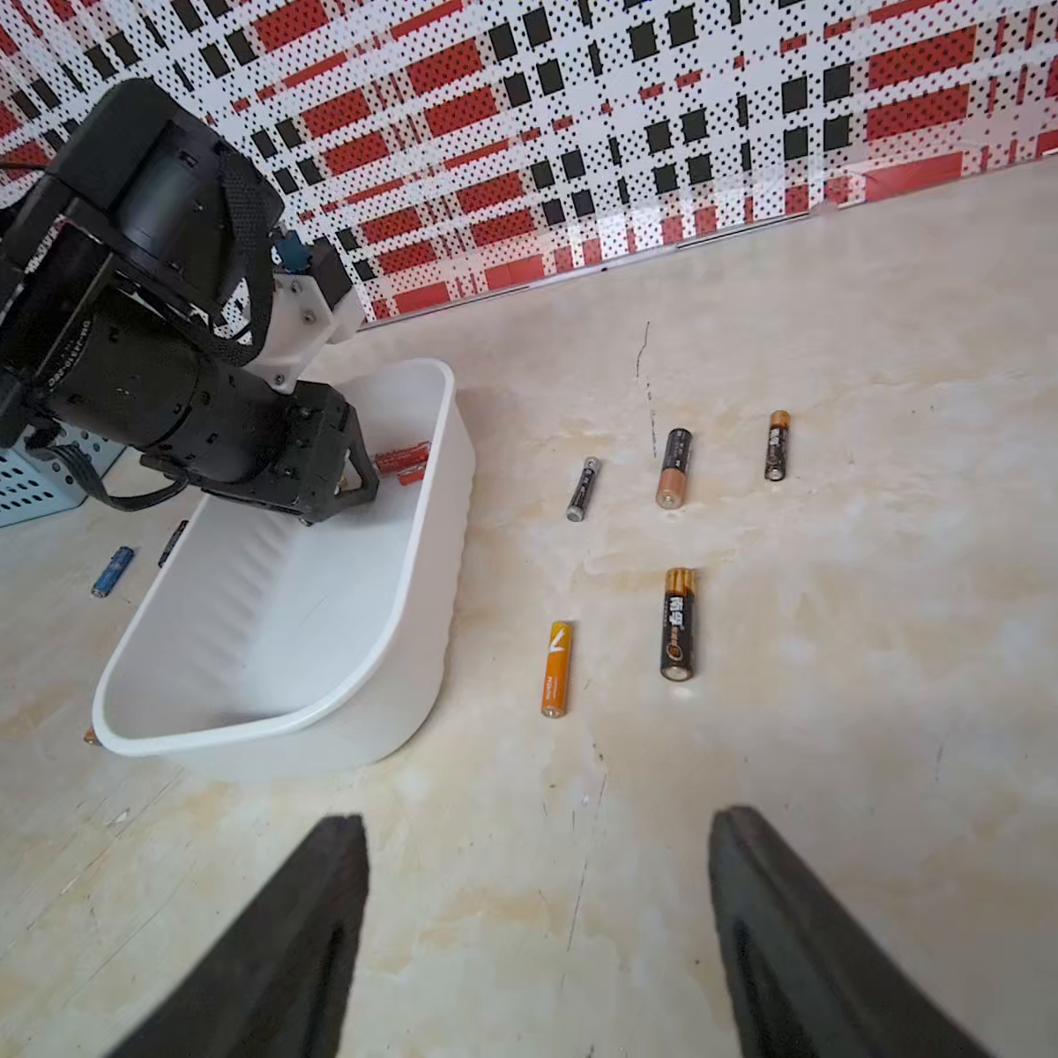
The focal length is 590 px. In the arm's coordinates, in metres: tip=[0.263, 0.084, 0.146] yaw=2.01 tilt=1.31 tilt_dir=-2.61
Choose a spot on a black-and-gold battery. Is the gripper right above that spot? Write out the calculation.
Black-and-gold battery: pixel (680, 578)
Spot straight below the gripper: (674, 1036)
Error right in the picture ≈ 0.032 m
Error up in the picture ≈ 0.156 m
Picture right, in the arm's axes = (cos(yaw), sin(yaw)) = (cos(2.01), sin(2.01)) = (-0.425, 0.905)
Picture up, in the arm's axes = (-sin(yaw), cos(yaw)) = (-0.905, -0.425)
Move = error right × picture right + error up × picture up = 0.032 × (-0.425, 0.905) + 0.156 × (-0.905, -0.425) = (-0.155, -0.037) m
Goal = tip + move = (0.263, 0.084) + (-0.155, -0.037) = (0.108, 0.047) m
Distance to move = √((-0.155)² + (-0.037)²) = 0.159 m
Lined up (within 0.02 m)? 0.159 ≥ 0.02, so no
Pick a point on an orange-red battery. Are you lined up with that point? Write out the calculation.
Orange-red battery: pixel (556, 677)
Spot straight below the gripper: (674, 1036)
Error right in the picture ≈ -0.031 m
Error up in the picture ≈ 0.120 m
Picture right, in the arm's axes = (cos(yaw), sin(yaw)) = (cos(2.01), sin(2.01)) = (-0.425, 0.905)
Picture up, in the arm's axes = (-sin(yaw), cos(yaw)) = (-0.905, -0.425)
Move = error right × picture right + error up × picture up = -0.031 × (-0.425, 0.905) + 0.120 × (-0.905, -0.425) = (-0.095, -0.079) m
Goal = tip + move = (0.263, 0.084) + (-0.095, -0.079) = (0.168, 0.005) m
Distance to move = √((-0.095)² + (-0.079)²) = 0.124 m
Lined up (within 0.02 m)? 0.124 ≥ 0.02, so no
